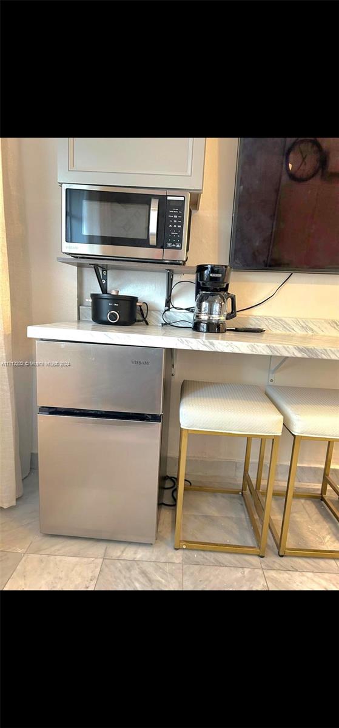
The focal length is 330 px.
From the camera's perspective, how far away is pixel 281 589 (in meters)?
1.16

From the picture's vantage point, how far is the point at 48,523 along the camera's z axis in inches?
51.9

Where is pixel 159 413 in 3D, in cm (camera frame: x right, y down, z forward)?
(-3, 18, 119)

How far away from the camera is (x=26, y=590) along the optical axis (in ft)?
3.62

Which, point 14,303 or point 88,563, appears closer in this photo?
point 88,563

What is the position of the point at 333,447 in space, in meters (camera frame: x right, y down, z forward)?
(0.85, 0.43, 1.72)

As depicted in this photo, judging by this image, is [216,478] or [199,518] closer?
[199,518]

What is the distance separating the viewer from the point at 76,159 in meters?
1.23

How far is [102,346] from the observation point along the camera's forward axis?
3.75 ft

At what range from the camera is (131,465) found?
4.06 feet

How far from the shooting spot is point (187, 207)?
1.24 metres

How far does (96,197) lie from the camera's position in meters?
1.25

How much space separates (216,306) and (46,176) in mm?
1048

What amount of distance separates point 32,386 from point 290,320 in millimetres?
1376

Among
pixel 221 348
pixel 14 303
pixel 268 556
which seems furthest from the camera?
pixel 14 303

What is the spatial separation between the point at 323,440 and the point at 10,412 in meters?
1.27

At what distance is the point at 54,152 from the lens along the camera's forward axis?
156 cm

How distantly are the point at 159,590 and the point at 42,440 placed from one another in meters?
0.67

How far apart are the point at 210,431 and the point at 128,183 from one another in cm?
97

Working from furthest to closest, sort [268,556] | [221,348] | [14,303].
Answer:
1. [14,303]
2. [268,556]
3. [221,348]

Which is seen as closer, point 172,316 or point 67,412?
point 67,412

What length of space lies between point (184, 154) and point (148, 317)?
72cm

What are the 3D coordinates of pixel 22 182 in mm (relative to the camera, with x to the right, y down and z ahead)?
(-702, -869, 1582)
